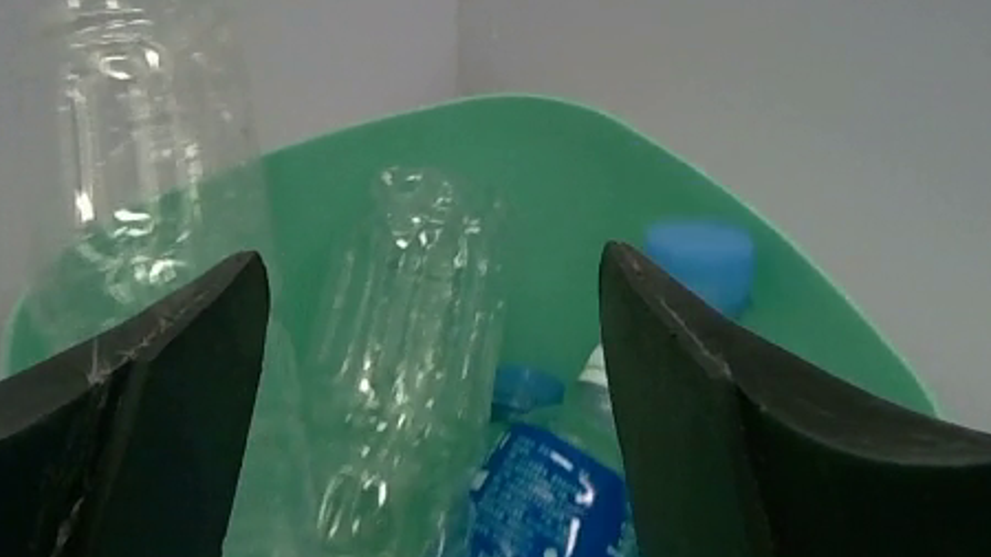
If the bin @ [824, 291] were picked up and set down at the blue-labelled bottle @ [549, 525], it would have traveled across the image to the left.
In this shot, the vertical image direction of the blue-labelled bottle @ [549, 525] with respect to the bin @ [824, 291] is down.
